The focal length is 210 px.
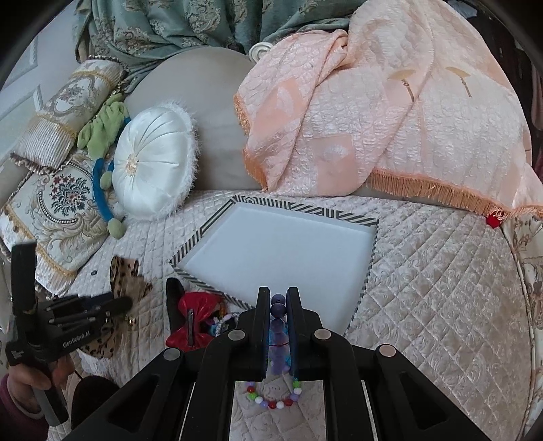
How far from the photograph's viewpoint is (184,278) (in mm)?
376

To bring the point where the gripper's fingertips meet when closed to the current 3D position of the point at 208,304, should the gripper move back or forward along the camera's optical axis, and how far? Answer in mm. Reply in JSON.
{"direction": "forward", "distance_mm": 138}

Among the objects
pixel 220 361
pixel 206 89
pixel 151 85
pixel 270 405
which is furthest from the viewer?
pixel 151 85

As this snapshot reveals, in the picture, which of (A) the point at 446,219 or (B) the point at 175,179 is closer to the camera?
(A) the point at 446,219

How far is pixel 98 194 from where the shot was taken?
1.780 feet

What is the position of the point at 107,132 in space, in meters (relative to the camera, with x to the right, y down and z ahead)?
(-0.672, -0.443, 0.564)

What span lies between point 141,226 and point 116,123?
48.8 centimetres

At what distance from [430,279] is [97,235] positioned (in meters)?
0.906

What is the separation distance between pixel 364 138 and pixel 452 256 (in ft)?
0.939

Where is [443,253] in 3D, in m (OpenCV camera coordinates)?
(0.312, 0.024, 0.290)

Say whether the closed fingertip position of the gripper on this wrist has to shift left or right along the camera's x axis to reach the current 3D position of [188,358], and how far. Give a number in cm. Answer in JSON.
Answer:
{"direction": "left", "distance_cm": 3.2}

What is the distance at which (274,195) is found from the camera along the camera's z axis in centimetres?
53.4

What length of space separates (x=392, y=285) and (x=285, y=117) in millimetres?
392

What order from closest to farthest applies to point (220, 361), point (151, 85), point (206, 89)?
point (220, 361), point (206, 89), point (151, 85)

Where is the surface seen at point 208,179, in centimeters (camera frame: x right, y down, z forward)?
(-21.0, -20.1, 64.4)

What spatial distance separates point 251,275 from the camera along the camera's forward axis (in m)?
0.349

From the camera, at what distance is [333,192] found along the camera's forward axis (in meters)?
0.461

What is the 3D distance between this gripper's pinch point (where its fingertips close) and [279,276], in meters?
0.209

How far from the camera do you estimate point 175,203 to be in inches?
21.02

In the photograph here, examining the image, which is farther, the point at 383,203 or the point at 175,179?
the point at 175,179

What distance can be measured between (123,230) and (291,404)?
0.679 meters

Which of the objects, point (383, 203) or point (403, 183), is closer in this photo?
point (403, 183)

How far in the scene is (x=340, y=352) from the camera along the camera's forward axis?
0.061 m

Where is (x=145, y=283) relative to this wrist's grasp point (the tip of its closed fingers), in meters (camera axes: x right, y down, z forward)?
(-0.157, 0.015, 0.088)

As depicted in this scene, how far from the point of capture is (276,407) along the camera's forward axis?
0.620 feet

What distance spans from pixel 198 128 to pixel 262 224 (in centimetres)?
36.8

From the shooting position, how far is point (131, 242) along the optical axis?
516mm
